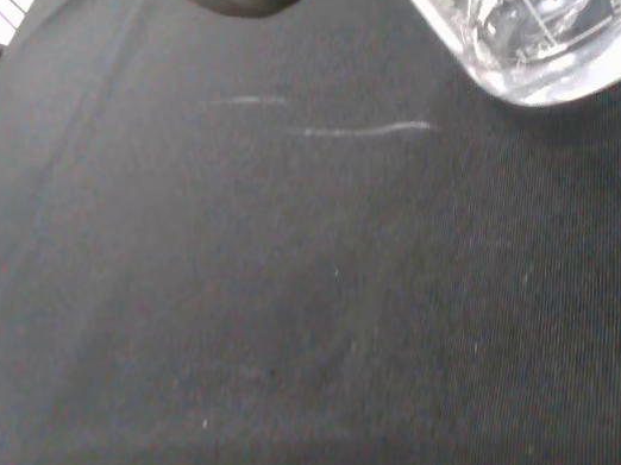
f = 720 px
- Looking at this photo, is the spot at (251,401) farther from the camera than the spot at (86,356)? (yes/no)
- no
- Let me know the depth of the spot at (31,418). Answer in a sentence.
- The depth of the spot at (31,418) is 10.9 in.
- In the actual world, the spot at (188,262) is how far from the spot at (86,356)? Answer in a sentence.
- The straight-line distance between the spot at (188,262) and the spot at (86,356) is 2.1 in.
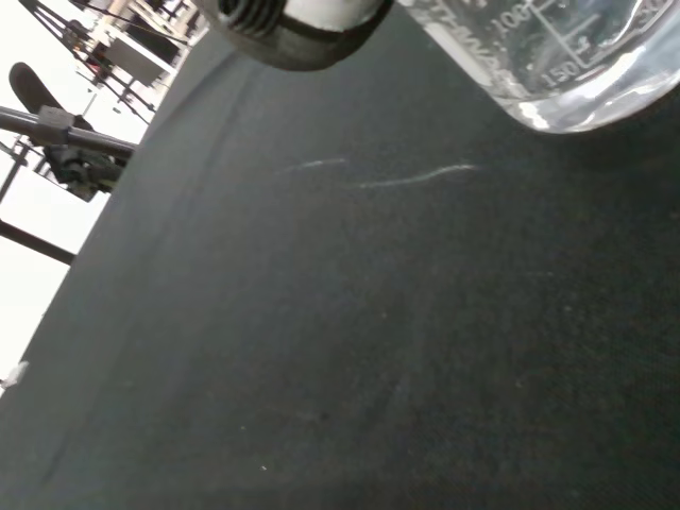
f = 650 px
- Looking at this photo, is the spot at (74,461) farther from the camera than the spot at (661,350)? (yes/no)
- yes
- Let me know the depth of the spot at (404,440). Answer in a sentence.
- The depth of the spot at (404,440) is 6.0 in.
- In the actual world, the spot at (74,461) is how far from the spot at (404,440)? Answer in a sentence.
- The straight-line distance between the spot at (74,461) and the spot at (404,440) is 8.8 in.
